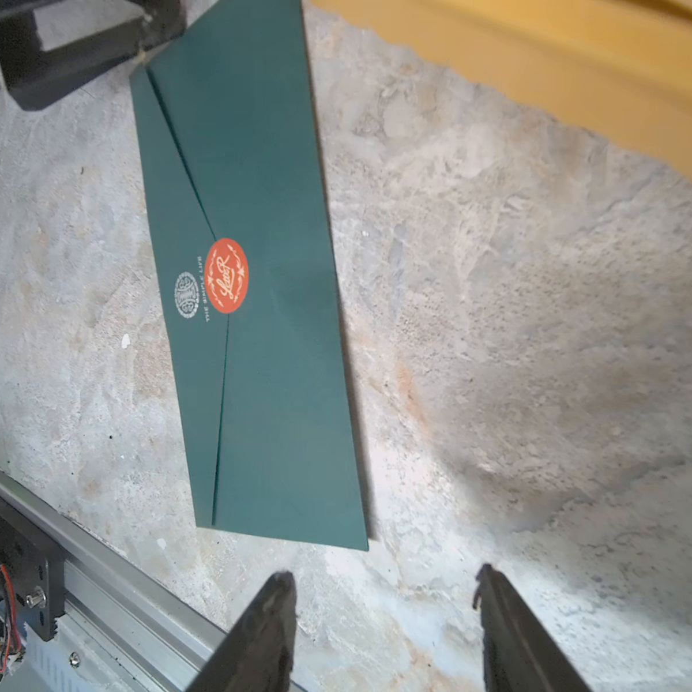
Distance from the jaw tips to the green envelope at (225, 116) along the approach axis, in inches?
About 5.5in

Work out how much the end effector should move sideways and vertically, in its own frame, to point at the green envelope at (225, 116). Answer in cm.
Left by 7.3cm / up by 10.4cm

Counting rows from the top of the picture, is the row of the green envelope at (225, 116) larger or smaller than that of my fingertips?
Smaller

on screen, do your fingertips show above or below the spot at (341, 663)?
Above

